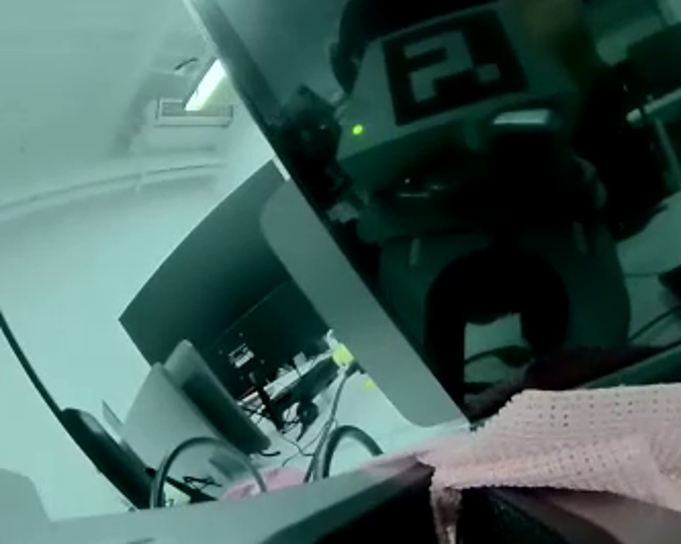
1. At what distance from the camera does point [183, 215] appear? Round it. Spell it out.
three hundred thirty-one centimetres
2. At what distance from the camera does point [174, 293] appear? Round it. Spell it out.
seventy-six centimetres
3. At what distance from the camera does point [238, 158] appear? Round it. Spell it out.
three hundred thirty-seven centimetres
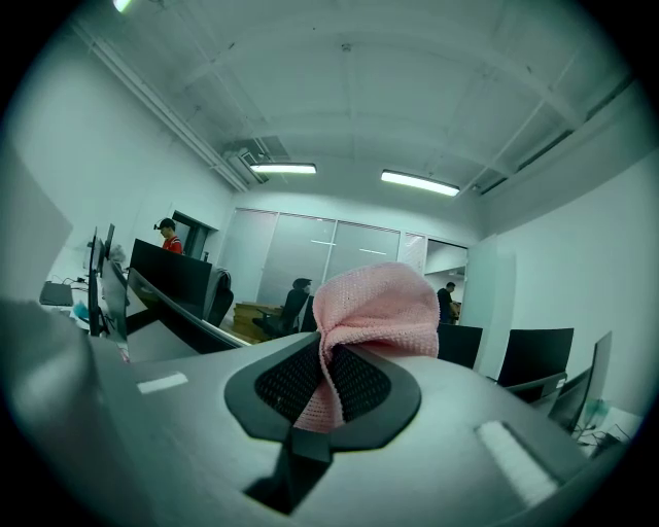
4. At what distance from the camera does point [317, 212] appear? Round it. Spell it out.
two hundred eighty-three centimetres
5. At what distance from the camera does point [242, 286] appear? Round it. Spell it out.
two hundred seventy-six centimetres
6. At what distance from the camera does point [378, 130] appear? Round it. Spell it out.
one hundred eighty centimetres
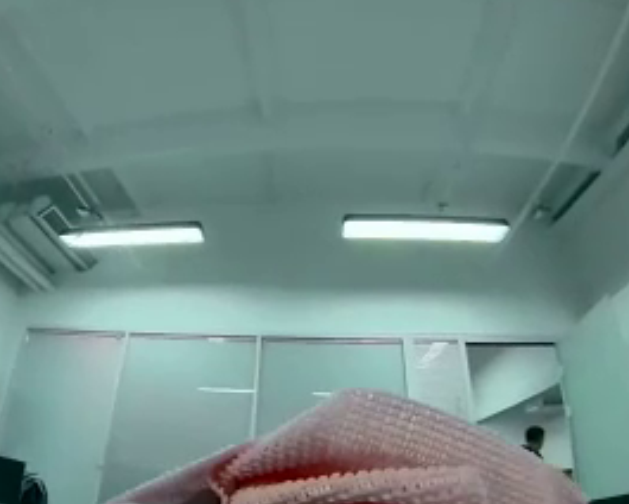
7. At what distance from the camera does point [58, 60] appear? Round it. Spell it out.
one hundred ninety-seven centimetres
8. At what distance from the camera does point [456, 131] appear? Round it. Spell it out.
two hundred sixty-four centimetres
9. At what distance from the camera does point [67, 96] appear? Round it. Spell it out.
two hundred twenty-one centimetres
